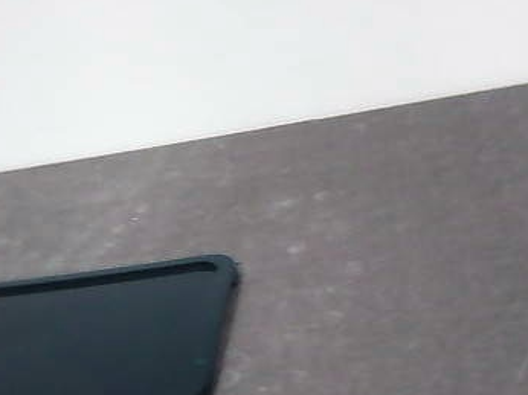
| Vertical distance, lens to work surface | 22 centimeters |
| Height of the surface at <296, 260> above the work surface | 0 centimeters |
